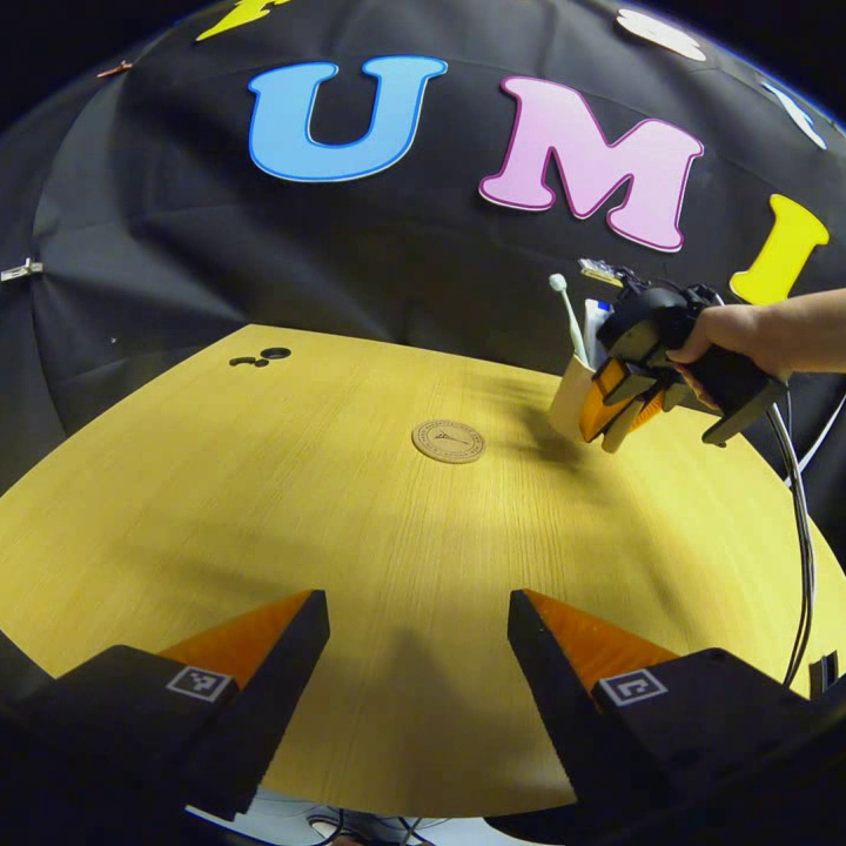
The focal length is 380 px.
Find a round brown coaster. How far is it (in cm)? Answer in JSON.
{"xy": [448, 443], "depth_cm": 44.7}
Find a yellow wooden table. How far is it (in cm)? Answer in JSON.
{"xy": [331, 517], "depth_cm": 31.5}
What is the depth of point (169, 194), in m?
0.441
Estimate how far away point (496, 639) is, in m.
0.230
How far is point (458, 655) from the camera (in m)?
0.216
